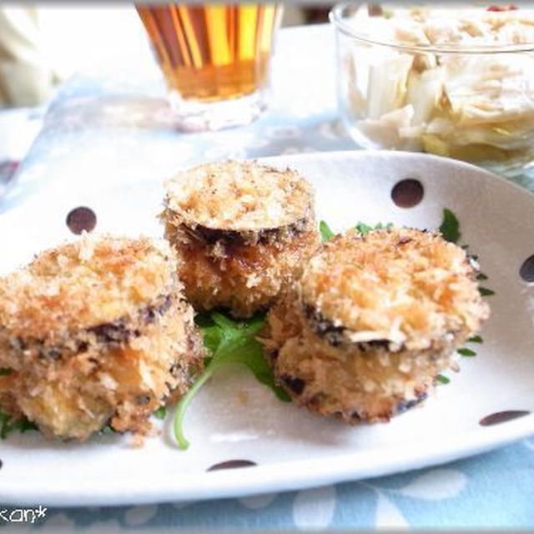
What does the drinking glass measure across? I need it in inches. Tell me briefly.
In reality, the drinking glass is 2.4 inches wide.
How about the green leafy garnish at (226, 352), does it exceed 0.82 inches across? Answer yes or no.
Yes
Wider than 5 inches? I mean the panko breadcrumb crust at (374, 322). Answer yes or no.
No
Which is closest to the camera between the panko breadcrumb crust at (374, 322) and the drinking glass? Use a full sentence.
In the comparison between the panko breadcrumb crust at (374, 322) and the drinking glass, the closer to the camera is the panko breadcrumb crust.
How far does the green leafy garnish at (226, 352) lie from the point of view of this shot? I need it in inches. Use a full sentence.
The image puts the green leafy garnish at (226, 352) at a depth of 12.7 inches.
